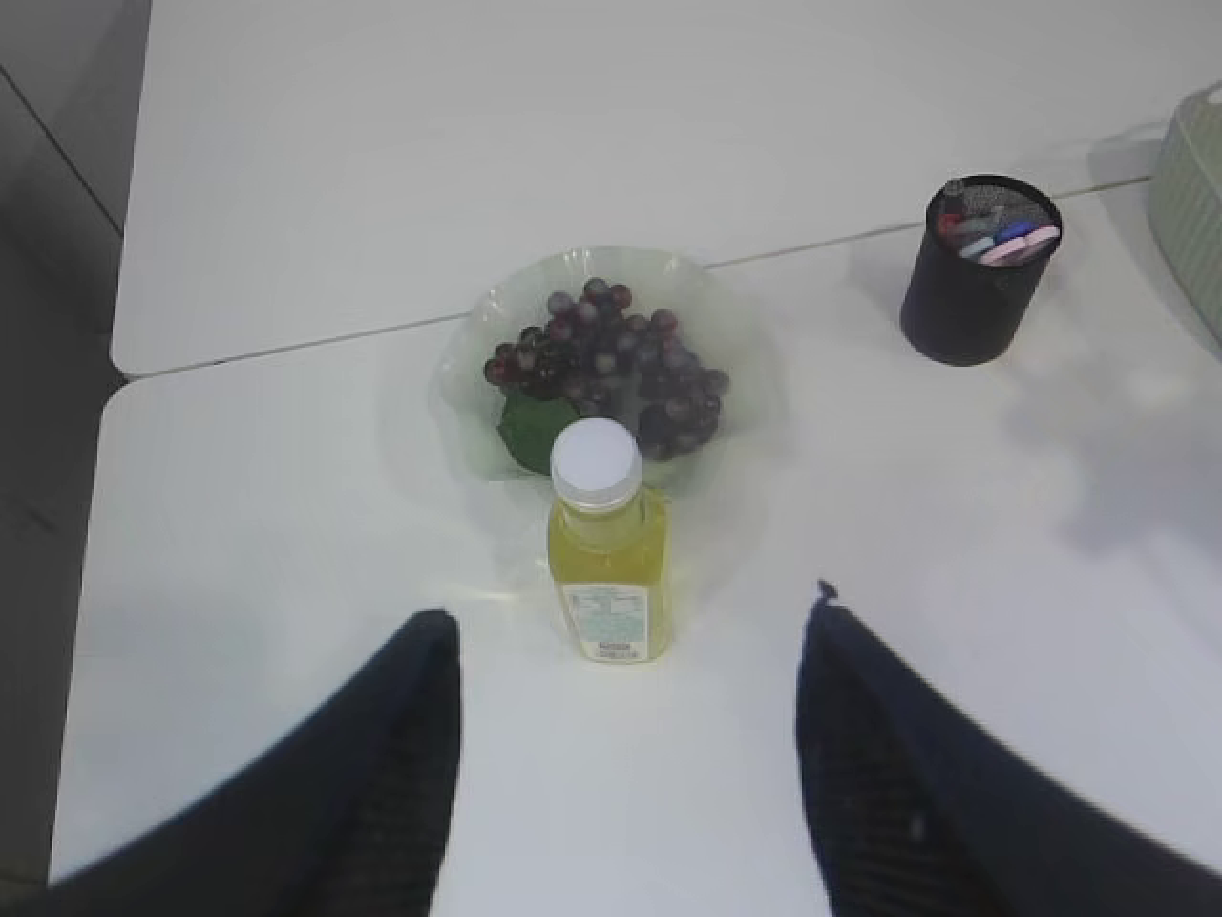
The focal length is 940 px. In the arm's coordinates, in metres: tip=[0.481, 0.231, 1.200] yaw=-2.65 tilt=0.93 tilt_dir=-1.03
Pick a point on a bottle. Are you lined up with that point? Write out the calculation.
Bottle: pixel (608, 535)
Going straight down, the gripper lands: below the picture
Error right in the picture ≈ -0.024 m
Error up in the picture ≈ 0.155 m
Picture right, in the arm's axes = (cos(yaw), sin(yaw)) = (cos(-2.65), sin(-2.65)) = (-0.882, -0.472)
Picture up, in the arm's axes = (-sin(yaw), cos(yaw)) = (0.472, -0.882)
Move = error right * picture right + error up * picture up = -0.024 * (-0.882, -0.472) + 0.155 * (0.472, -0.882) = (0.094, -0.125) m
New position = tip + move = (0.481, 0.231) + (0.094, -0.125) = (0.575, 0.106) m
Length of the move = sqrt(0.094^2 + (-0.125)^2) = 0.156 m
Lined up (within 0.02 m)? 0.156 >= 0.02, so no
